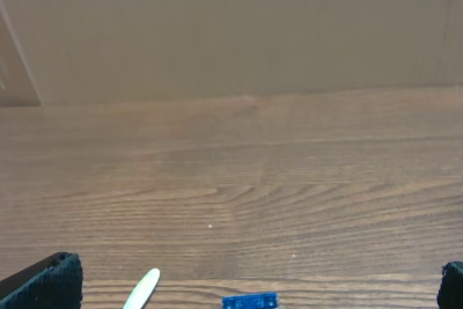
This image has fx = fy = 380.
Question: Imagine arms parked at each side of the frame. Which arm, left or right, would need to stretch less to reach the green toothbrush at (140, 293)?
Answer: left

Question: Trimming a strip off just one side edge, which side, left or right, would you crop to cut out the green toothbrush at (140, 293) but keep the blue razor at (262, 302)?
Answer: left

